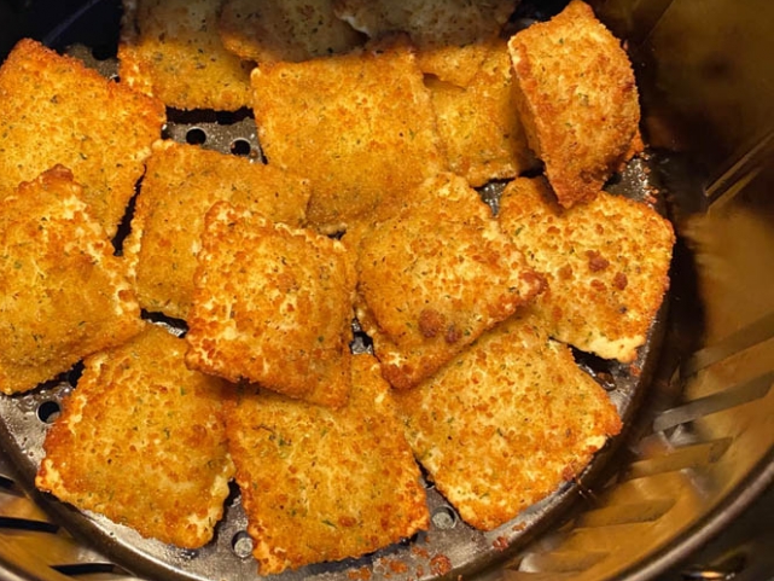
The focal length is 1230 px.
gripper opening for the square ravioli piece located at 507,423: 0.050 meters.
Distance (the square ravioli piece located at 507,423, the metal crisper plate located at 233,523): 0.080 meters.
